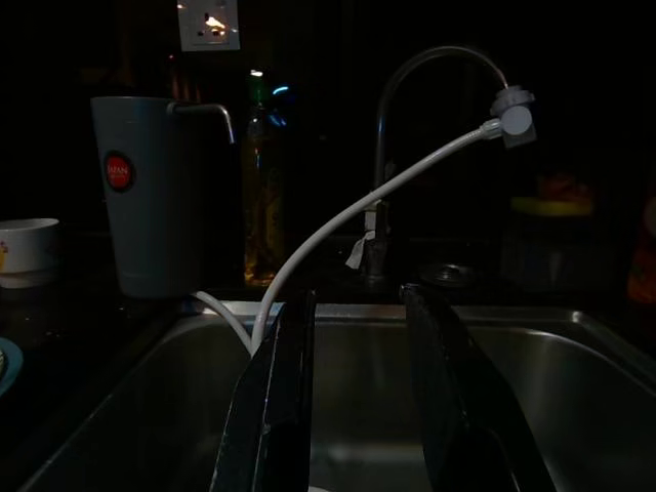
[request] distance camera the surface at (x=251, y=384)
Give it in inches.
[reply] 2.7
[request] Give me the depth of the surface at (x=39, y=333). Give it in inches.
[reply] 16.5
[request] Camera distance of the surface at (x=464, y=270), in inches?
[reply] 22.8
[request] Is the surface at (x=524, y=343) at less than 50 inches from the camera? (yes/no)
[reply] Yes
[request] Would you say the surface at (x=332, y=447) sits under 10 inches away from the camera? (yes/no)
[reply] No
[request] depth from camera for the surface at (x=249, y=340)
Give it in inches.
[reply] 20.1
